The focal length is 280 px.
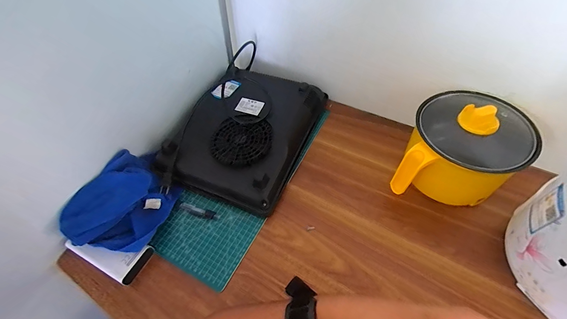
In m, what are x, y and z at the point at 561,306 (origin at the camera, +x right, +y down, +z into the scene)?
(0.340, 0.180, 0.341)

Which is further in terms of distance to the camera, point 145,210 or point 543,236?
point 145,210

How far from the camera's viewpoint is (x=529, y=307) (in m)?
0.393

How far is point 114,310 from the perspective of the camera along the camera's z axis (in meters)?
0.451

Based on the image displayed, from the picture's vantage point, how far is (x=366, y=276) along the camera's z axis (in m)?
0.441

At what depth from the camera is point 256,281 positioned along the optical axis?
1.483 ft

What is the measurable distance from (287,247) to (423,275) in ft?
0.717

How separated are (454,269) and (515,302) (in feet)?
0.263

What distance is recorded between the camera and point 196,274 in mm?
470

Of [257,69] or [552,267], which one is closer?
[552,267]

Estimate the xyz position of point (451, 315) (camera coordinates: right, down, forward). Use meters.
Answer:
(0.134, 0.125, 0.223)

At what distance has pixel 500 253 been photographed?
0.432 metres

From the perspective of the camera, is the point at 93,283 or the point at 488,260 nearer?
the point at 488,260

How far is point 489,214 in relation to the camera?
0.464 metres

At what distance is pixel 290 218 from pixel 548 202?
36.0 centimetres

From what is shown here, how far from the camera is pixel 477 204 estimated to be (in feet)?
1.573

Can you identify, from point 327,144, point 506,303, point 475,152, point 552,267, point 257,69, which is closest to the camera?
point 552,267

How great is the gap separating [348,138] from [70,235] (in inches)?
21.62

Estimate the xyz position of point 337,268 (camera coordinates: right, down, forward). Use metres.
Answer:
(0.088, 0.177, 0.453)

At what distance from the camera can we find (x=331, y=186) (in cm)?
54.5

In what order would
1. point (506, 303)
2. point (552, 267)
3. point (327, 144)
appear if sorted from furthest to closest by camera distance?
point (327, 144) → point (506, 303) → point (552, 267)

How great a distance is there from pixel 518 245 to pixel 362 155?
0.955 ft

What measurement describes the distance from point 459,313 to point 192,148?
49.5cm
